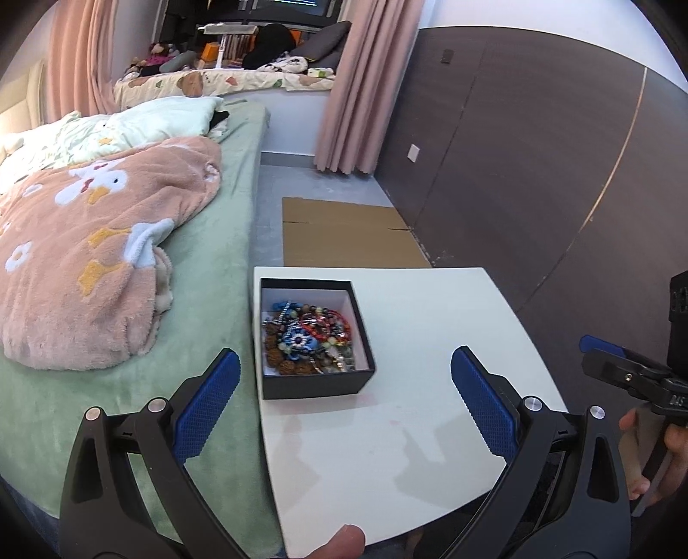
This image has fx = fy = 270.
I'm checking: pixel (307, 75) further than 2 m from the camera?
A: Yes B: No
B

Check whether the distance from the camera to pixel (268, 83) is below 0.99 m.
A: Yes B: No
B

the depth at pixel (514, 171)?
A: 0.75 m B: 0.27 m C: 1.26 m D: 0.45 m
A

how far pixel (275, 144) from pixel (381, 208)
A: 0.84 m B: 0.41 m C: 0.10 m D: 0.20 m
A

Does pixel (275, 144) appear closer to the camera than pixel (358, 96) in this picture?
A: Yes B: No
B

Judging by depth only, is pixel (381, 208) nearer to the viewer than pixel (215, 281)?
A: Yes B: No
B

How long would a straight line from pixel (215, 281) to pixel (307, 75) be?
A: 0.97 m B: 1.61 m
B

